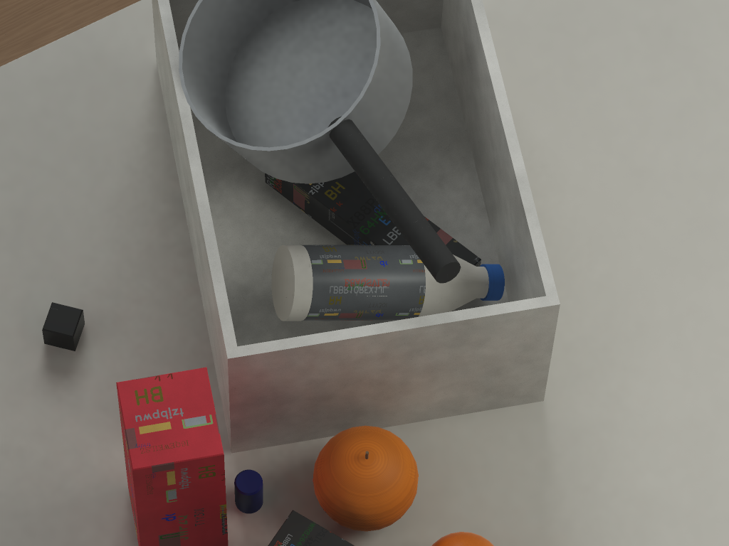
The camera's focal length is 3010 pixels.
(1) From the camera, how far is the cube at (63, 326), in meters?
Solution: 2.46
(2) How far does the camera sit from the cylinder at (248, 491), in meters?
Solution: 2.38
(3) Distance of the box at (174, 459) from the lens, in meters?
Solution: 2.22
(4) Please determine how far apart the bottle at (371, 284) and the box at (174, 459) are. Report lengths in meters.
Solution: 0.26
